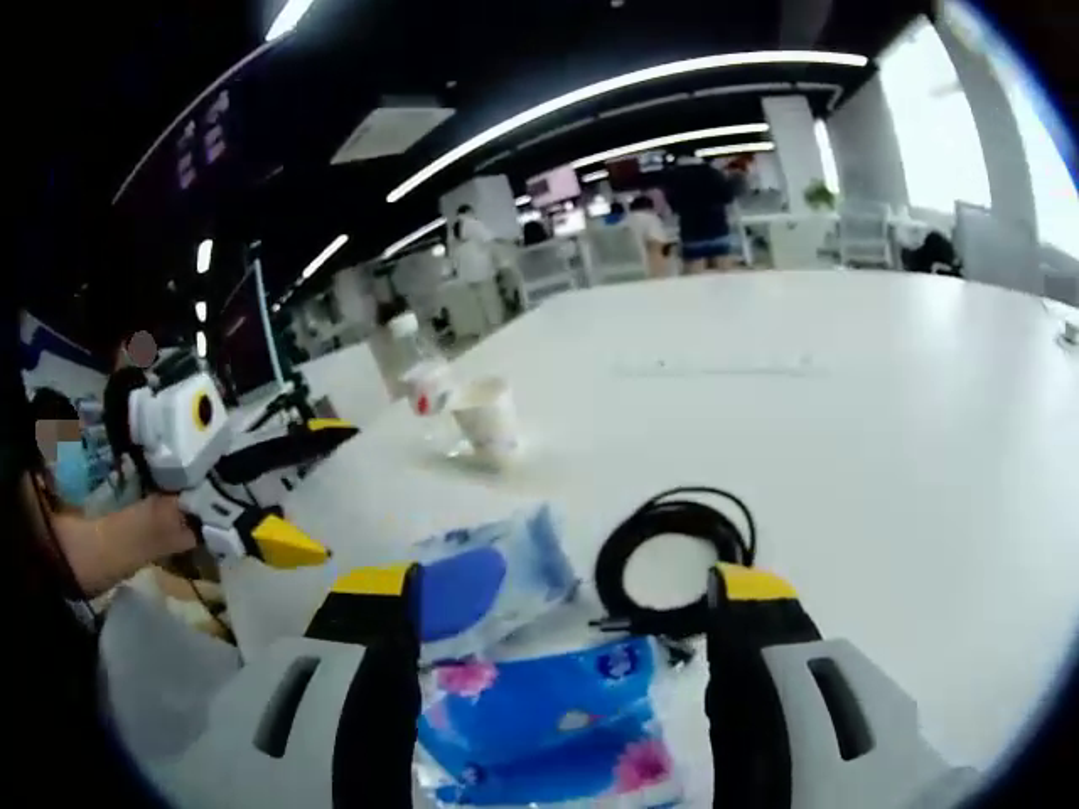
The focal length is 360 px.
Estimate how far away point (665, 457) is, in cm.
31.0
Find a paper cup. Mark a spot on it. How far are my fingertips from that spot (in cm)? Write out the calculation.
Where the fingertips would meet: at (586, 556), depth ≈ 12.8 cm
Paper cup: at (484, 413), depth ≈ 33.7 cm
Ahead = object depth − fingertip depth = 33.7 − 12.8 = 20.9 cm
Right of the fingertips ≈ -8.0 cm
Down from the fingertips ≈ -5.2 cm
Total distance = √(ahead² + right² + down²) = √(20.9² + (-8.0)² + (-5.2)²) = 23.0 cm
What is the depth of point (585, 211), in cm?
310.6
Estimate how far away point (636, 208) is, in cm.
242.2
